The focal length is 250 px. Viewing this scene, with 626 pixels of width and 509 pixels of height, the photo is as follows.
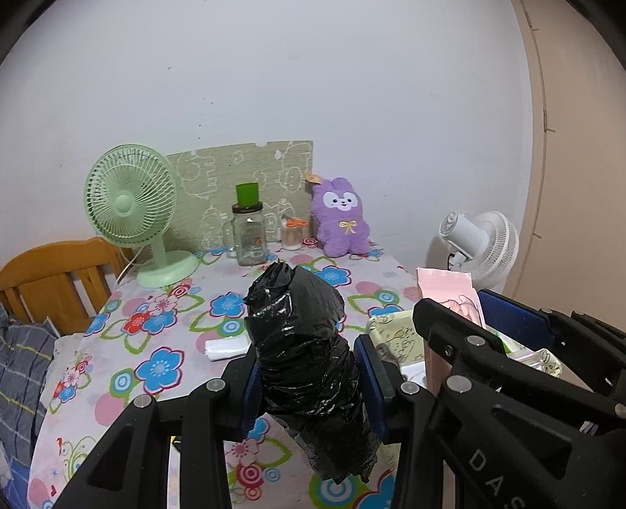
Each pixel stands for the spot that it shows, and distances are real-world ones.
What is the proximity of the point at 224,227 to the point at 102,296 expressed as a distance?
49.0cm

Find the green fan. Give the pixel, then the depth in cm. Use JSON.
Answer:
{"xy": [131, 203], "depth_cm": 37.4}

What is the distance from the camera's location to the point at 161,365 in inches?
11.57

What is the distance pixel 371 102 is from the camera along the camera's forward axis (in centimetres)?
62.5

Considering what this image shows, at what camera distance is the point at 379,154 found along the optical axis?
697mm

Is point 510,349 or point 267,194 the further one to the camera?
point 267,194

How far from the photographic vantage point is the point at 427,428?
0.05 meters

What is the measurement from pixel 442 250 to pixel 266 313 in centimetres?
97.9

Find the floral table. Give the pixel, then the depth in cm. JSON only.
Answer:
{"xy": [173, 315], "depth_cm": 40.7}

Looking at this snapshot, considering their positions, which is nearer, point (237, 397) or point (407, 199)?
point (237, 397)

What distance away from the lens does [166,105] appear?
1.629 feet

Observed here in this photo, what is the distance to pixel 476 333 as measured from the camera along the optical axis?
7.6cm

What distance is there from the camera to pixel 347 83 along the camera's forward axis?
58.9 centimetres

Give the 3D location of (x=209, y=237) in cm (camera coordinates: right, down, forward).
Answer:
(-29.7, -5.1, 67.6)

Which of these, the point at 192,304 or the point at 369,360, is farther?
the point at 192,304

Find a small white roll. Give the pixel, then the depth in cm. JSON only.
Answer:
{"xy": [226, 347], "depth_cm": 31.6}

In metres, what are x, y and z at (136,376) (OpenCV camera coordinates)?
(-0.259, 0.172, 0.266)

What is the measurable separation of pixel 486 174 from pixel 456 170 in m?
0.19

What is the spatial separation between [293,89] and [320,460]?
0.72 meters

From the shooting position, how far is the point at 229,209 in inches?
26.07
